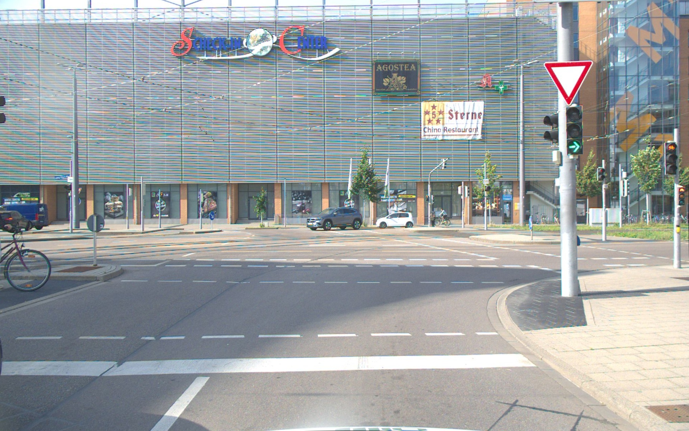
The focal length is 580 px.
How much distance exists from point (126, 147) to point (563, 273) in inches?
2386

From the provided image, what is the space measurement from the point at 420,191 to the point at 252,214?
1966 centimetres

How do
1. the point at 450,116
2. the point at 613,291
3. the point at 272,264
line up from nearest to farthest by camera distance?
1. the point at 613,291
2. the point at 272,264
3. the point at 450,116

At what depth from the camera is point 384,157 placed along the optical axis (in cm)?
6469

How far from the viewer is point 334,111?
64.8m

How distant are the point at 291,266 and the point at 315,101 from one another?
51702mm

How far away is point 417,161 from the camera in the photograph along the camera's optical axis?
64.5 metres

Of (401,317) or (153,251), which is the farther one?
(153,251)

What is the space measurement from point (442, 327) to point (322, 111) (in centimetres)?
5855

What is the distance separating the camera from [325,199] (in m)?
65.4

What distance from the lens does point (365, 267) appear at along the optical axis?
14874 mm

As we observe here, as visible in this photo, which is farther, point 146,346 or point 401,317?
point 401,317

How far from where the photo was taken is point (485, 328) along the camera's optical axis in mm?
7645

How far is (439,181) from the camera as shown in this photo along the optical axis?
2649 inches

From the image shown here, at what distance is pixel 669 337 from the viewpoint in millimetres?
6556

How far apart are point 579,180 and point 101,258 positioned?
165 ft

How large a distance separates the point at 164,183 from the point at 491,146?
1453 inches

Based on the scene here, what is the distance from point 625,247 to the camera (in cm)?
2135

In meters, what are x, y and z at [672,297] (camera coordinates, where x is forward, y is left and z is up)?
(9.35, -5.20, -1.32)

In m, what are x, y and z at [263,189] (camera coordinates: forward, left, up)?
(55.82, 8.31, 2.08)

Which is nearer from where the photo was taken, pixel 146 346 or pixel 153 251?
pixel 146 346

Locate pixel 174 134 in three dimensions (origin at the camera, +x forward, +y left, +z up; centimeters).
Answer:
(6560, 1984, 833)

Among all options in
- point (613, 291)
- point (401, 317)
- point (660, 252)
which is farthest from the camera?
point (660, 252)
